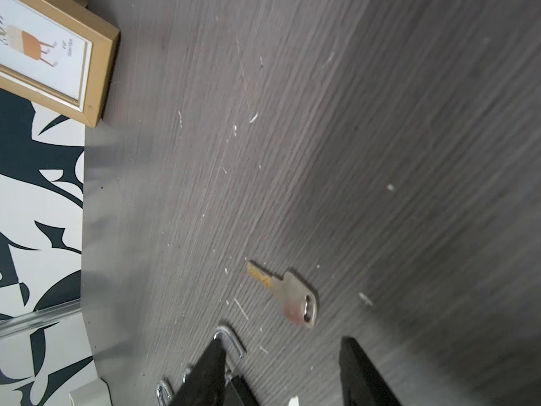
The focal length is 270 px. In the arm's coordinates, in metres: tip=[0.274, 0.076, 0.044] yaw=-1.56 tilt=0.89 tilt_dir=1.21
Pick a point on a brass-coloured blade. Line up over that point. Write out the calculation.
Brass-coloured blade: pixel (293, 298)
Going straight down, the gripper lands at: (339, 313)
Gap right in the image ≈ -0.027 m
Gap up in the image ≈ -0.004 m
Image right, in the arm's axes = (cos(yaw), sin(yaw)) = (cos(-1.56), sin(-1.56)) = (0.011, -1.000)
Image up, in the arm's axes = (-sin(yaw), cos(yaw)) = (1.000, 0.011)
Move = gap right × image right + gap up × image up = -0.027 × (0.011, -1.000) + (-0.004) × (1.000, 0.011) = (-0.004, 0.027) m
Target = tip + move = (0.274, 0.076) + (-0.004, 0.027) = (0.270, 0.103) m
Length of the move = √((-0.004)² + 0.027²) = 0.027 m
Already lined up (within 0.02 m)? 0.027 ≥ 0.02, so no
